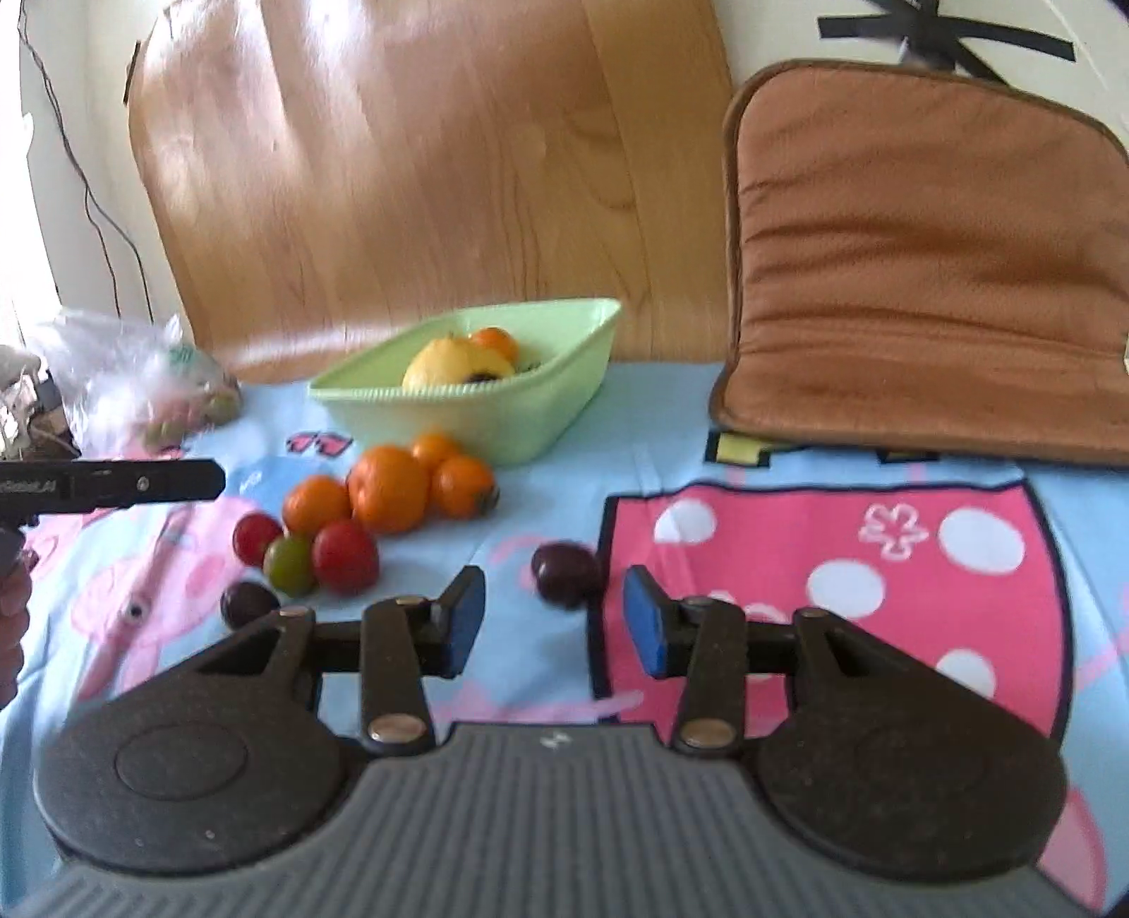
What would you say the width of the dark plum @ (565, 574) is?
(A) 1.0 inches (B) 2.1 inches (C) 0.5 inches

(A)

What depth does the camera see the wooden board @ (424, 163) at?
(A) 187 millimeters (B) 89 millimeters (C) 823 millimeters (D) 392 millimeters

(D)

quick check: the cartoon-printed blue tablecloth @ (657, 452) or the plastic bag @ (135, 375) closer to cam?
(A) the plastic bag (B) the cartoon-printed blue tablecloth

(B)

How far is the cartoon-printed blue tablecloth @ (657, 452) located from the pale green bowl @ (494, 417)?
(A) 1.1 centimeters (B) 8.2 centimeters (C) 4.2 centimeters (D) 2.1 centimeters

(B)

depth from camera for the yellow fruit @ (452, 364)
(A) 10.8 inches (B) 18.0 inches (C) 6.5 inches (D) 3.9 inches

(A)

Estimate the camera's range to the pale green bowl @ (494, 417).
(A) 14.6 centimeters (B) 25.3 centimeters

(B)

